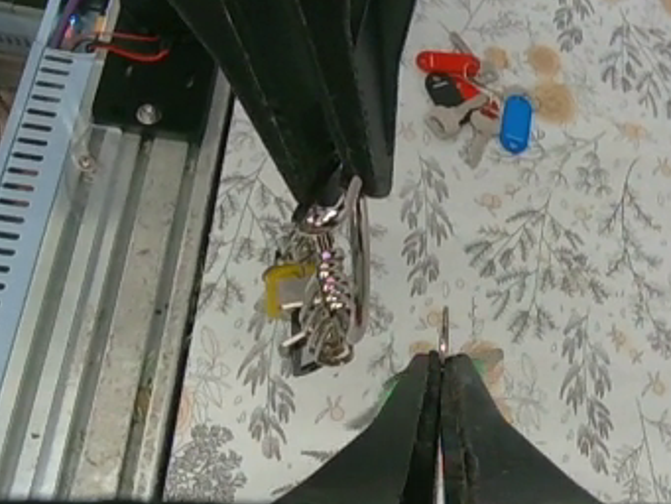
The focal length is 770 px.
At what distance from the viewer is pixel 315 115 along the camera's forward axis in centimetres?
15.8

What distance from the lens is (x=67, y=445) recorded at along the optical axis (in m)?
0.438

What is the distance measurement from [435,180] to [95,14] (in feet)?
0.857

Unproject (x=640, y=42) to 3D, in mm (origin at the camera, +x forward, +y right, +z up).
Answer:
(618, 254, 176)

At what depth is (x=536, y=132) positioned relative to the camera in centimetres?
56.5

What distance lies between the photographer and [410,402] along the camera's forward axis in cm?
11.4

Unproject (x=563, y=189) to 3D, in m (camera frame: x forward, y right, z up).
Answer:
(0.546, 0.166, 0.045)

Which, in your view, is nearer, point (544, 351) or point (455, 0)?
point (544, 351)

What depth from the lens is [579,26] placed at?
2.022 ft

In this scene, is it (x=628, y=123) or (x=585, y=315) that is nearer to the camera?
(x=585, y=315)

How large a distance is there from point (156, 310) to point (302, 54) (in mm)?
350

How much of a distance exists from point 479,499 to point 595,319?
457mm

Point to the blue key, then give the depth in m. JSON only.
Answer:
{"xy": [514, 121], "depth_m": 0.558}

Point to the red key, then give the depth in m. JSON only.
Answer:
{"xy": [451, 65], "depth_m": 0.573}

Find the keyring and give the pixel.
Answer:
(327, 276)

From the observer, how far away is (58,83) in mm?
535

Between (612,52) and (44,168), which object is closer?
(44,168)

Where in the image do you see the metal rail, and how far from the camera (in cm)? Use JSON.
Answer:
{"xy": [87, 306], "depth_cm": 47.3}

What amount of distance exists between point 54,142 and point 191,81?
9.5 cm

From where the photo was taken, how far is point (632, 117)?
0.583 m

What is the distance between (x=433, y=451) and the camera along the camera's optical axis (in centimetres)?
9.9
